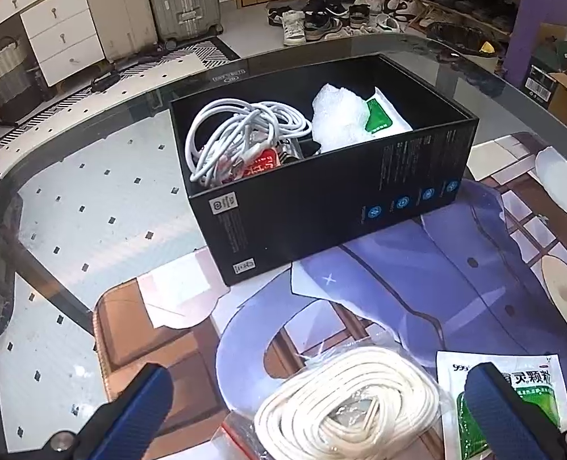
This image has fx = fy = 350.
how far away is pixel (370, 0) from pixel (285, 312)
Use cm. No need to be exact.
=> Roughly 211cm in a straight line.
Please estimate how far pixel (448, 426) lies from pixel (276, 371). Use cm. No need to be exact.
=> Approximately 10cm.
Estimate the camera's range to pixel (276, 371). Use cm. No need to be exact.
=> 18cm or so.
So how far is pixel (201, 53) from pixel (391, 369)? Use cm. No need to be exact.
=> 172cm or so.
How far back from the lens is pixel (370, 0)? Use cm. No need to be exact.
=> 169cm.
Give the range difference of pixel (201, 53) relative to pixel (285, 312). Use cm. No need to be exact.
=> It's 133cm farther away.
